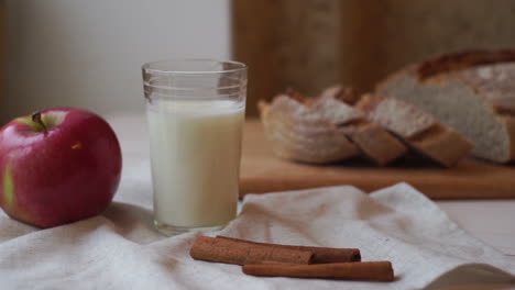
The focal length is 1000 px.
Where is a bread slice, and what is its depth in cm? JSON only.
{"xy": [416, 129], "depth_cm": 87.5}
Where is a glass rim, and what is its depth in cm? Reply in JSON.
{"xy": [193, 60], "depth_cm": 73.8}
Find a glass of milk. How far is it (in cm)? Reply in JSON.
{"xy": [195, 141], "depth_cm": 71.1}
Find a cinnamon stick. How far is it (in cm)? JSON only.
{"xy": [326, 270], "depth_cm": 63.0}
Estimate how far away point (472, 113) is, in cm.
96.2
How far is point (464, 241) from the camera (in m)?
0.704
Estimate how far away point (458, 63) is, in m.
1.050
